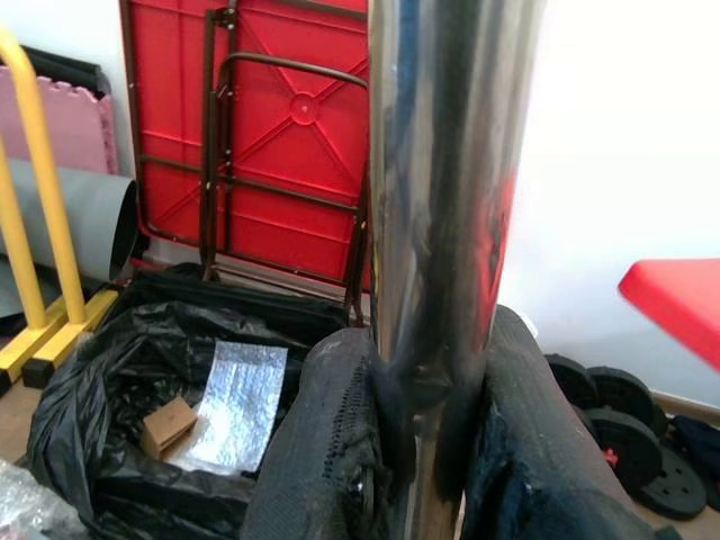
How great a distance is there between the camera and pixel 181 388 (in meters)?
0.952

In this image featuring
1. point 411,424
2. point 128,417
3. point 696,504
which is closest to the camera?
point 411,424

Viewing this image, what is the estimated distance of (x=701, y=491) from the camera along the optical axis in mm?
1097

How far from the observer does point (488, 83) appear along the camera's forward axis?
0.070 metres

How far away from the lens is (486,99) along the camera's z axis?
0.232ft

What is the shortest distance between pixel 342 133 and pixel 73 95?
0.691 m

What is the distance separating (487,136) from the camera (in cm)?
7.3

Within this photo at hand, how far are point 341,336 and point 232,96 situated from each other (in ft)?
3.562

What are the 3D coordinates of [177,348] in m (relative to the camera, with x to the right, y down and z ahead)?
(-0.377, 0.173, 0.948)

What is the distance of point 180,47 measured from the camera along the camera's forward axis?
41.14 inches

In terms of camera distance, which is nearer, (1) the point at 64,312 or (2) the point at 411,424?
(2) the point at 411,424

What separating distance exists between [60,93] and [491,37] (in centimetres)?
138.4

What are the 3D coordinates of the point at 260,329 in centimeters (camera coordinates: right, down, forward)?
(-20.3, 13.2, 94.0)

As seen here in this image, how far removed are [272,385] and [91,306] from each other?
2.248 feet

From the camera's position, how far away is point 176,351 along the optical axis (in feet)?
3.096

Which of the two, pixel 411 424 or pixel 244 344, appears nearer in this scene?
pixel 411 424

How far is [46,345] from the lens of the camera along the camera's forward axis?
1.097 m

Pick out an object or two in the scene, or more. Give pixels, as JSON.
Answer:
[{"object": "pole", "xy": [444, 214]}]
